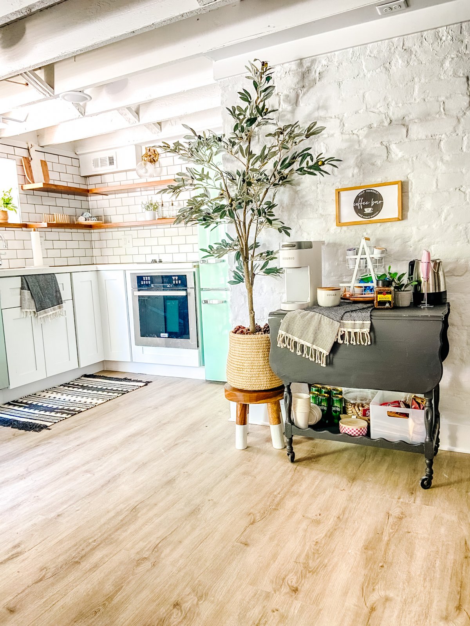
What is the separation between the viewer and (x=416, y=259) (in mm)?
2463

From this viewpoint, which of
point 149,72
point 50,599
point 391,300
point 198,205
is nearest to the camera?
point 50,599

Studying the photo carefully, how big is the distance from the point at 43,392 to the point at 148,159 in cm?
243

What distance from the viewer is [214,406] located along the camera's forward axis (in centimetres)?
345

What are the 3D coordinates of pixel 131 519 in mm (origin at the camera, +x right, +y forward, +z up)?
(-442, 2033, -882)

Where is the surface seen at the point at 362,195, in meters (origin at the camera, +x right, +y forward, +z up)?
(0.72, 2.68, 0.66)

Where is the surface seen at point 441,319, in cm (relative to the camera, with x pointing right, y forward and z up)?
(89, 205, -3)

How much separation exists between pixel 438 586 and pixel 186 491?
3.71 ft

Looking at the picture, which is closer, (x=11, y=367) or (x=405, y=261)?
(x=405, y=261)

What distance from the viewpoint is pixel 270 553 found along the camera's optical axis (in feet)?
5.77

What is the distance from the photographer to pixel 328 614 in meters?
1.46

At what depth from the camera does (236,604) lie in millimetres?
1514

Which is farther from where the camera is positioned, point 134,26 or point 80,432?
point 80,432

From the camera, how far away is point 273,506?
6.82 feet

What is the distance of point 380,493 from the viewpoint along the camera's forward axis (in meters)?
2.14

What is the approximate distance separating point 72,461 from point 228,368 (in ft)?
3.32

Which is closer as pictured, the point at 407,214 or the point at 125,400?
the point at 407,214

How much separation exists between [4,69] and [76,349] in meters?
2.28

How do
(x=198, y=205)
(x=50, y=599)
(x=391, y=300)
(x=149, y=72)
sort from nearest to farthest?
1. (x=50, y=599)
2. (x=391, y=300)
3. (x=198, y=205)
4. (x=149, y=72)

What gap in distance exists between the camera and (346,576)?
162 centimetres

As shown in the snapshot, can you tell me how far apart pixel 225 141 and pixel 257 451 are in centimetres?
177

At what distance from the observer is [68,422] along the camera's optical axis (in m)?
3.30

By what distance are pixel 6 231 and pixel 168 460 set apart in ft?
10.1
